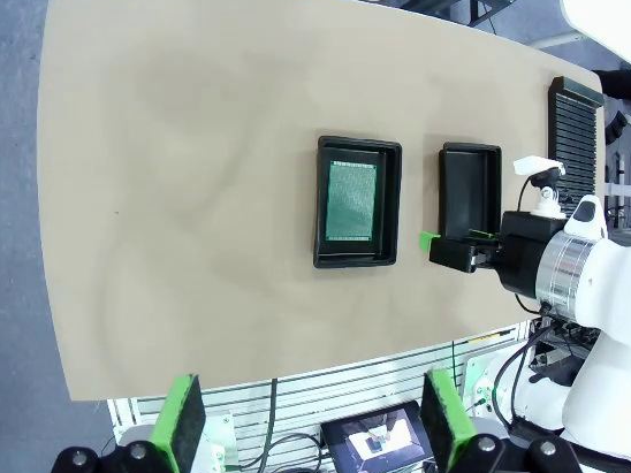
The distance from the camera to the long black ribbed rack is 759 millimetres.
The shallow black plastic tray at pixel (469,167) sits 702 millimetres from the camera.
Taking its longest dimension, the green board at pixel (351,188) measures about 119 millimetres.
